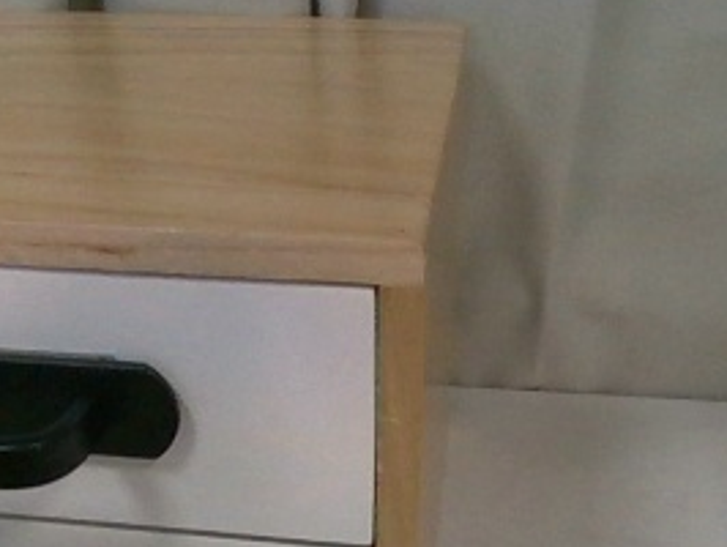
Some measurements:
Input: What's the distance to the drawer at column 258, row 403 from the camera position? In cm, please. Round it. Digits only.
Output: 28
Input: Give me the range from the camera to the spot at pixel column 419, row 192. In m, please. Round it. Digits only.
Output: 0.29
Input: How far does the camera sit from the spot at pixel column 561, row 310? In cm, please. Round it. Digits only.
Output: 59
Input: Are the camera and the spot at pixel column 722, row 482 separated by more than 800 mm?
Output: No
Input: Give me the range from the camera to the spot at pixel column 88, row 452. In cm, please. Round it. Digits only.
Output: 27
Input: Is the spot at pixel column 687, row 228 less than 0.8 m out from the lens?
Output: Yes
